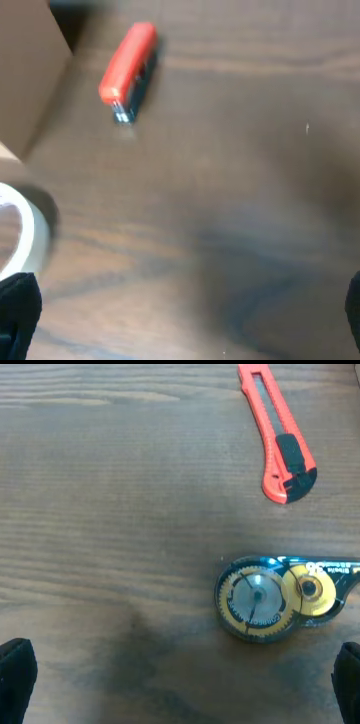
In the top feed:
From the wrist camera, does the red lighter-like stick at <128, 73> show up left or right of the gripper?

Compared with the jaws, the red lighter-like stick at <128, 73> is off to the left.

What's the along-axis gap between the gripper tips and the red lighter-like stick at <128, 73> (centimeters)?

The fingertips would draw level with the red lighter-like stick at <128, 73> after a forward move of 20.6 centimeters.

